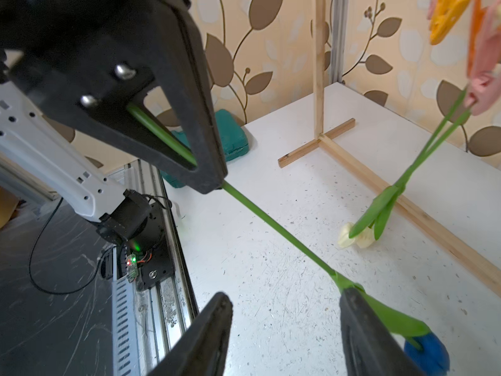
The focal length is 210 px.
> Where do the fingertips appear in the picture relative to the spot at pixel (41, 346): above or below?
Above.
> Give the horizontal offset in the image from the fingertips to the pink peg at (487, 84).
16.3 centimeters to the right.
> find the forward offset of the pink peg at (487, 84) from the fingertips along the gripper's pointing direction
12.2 centimeters.
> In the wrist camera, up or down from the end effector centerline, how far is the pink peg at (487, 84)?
7.9 centimeters up.
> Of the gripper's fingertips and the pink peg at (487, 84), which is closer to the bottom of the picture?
The gripper's fingertips.
